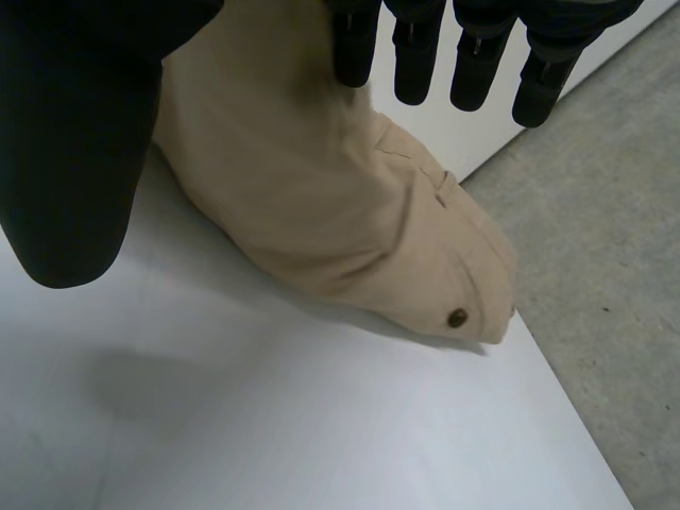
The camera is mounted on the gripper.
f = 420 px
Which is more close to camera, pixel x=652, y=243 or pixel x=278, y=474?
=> pixel x=278, y=474
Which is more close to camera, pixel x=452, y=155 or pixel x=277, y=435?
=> pixel x=277, y=435
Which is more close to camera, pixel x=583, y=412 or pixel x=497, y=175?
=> pixel x=583, y=412
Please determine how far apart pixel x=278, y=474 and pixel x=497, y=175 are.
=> 73.0 centimeters
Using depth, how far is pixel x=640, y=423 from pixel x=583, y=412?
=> 5.8 centimeters
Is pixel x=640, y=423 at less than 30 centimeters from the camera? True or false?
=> false
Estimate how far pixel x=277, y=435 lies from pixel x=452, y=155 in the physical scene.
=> 68.1 centimeters
